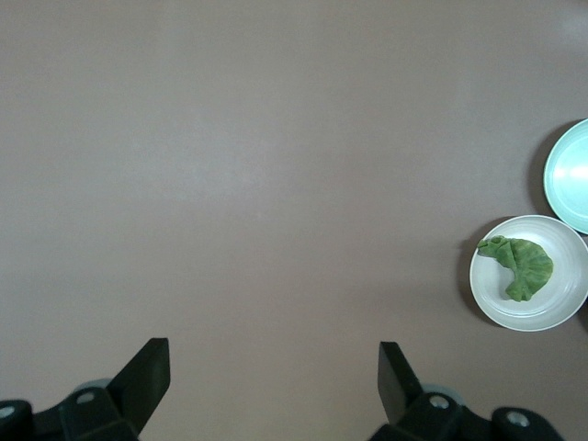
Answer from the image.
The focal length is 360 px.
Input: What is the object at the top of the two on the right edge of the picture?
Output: A light turquoise plate
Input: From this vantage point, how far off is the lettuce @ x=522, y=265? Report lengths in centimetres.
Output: about 59.4 centimeters
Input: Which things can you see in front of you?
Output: A white plate, a green leaf, a turquoise plate, a plain greyish-beige surface and your black gripper fingers.
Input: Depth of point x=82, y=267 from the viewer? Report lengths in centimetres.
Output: about 67.6 centimeters
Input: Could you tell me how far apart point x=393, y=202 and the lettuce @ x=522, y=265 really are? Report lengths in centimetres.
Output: about 23.7 centimeters
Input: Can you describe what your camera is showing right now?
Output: Your two black gripper fingers reach in from the bottom over a plain greyish-beige surface, with a white plate holding a green leaf and a turquoise plate at the right.
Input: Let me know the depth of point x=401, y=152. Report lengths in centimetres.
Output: about 61.8 centimeters
